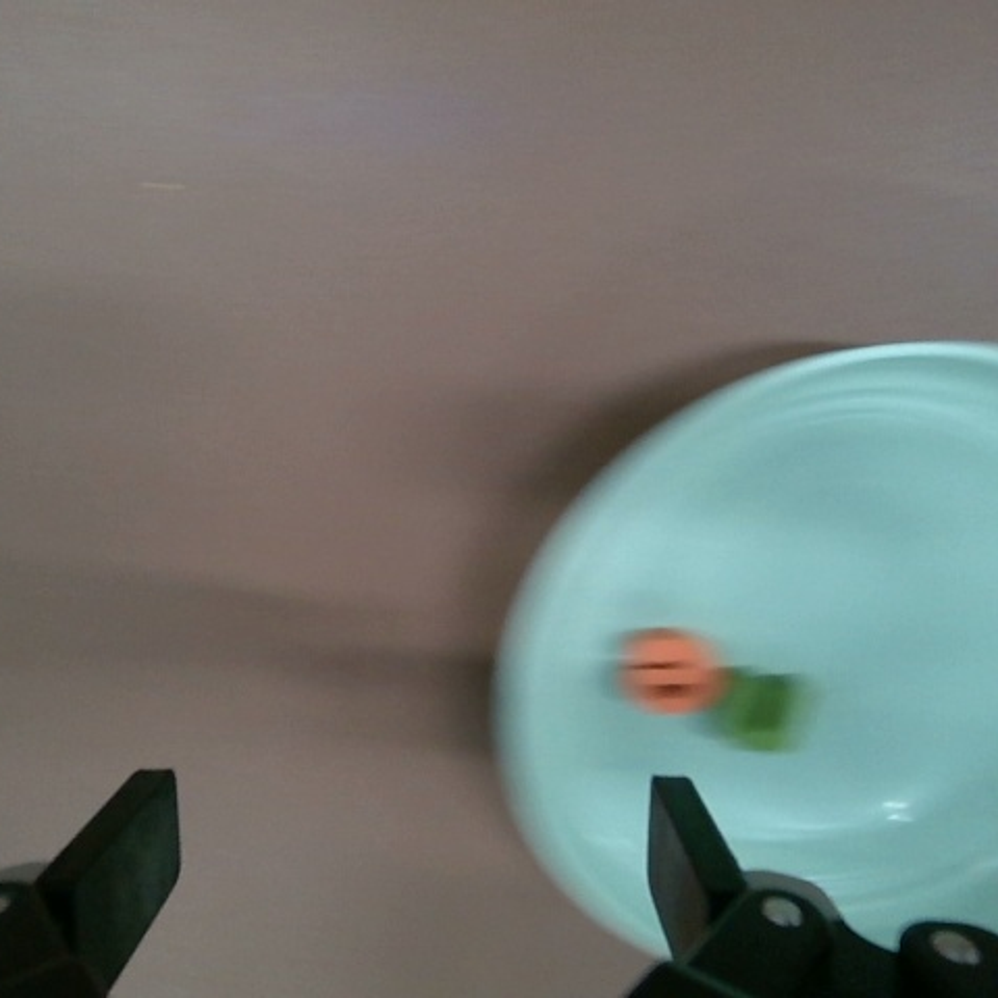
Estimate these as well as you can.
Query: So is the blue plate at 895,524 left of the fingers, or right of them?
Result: right
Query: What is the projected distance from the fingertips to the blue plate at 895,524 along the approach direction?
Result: 2.7 inches
